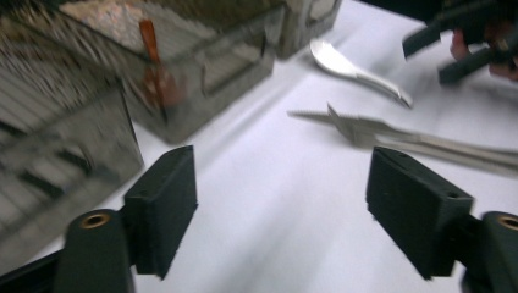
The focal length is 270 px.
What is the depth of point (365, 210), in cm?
19.8
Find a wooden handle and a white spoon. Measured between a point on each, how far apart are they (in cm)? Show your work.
Wooden handle: pixel (145, 26), depth ~ 31.0 cm
White spoon: pixel (334, 62), depth ~ 30.8 cm
Gap across the image ~ 22.5 cm
Depth gap = 31.0 - 30.8 = 0.2 cm
Total distance = sqrt(gap across the image**2 + depth gap**2) = sqrt(22.5**2 + 0.2**2) = 22.5 cm
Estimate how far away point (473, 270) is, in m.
0.063
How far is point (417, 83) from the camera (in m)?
0.324
